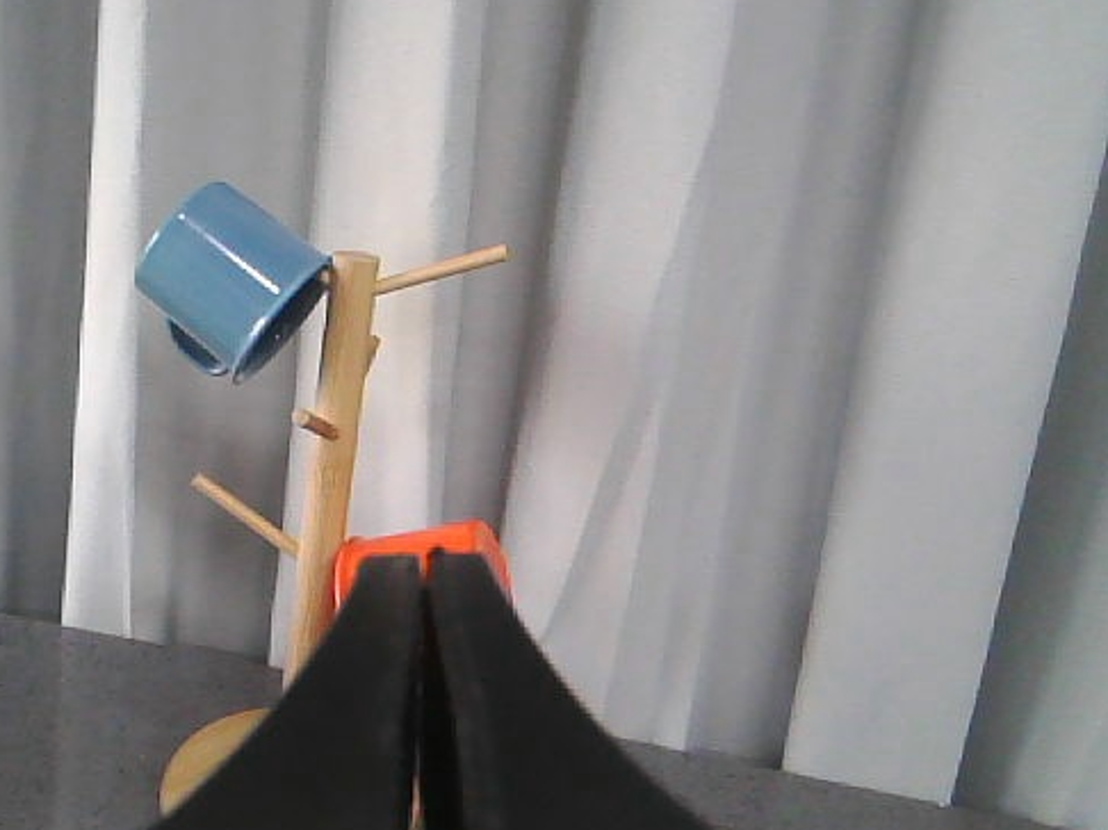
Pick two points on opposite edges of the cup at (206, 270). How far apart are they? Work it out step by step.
Real size ≈ 7.8 cm
Edges: (155, 233), (292, 332)
Apparent size = √((292 - 155)² + (332 - 233)²) = 169 px
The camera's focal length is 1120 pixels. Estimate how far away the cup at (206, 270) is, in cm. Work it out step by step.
Depth = focal length · real size / apparent size = 1120 · 7.8 / 169 = 51.7 cm
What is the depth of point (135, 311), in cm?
66.2
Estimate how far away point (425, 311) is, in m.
0.613
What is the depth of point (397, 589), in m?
0.102
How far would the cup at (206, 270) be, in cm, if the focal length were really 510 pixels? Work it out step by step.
Depth = focal length · real size / apparent size = 510 · 7.8 / 169 = 23.5 cm
